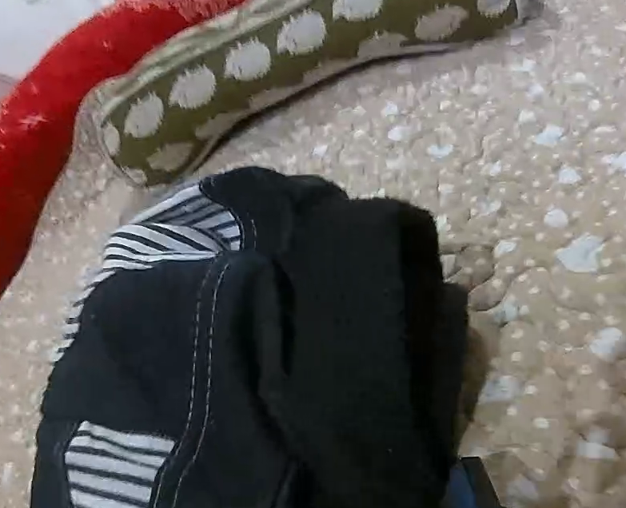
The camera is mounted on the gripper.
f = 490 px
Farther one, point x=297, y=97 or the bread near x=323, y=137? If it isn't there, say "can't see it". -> can't see it
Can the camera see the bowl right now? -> No
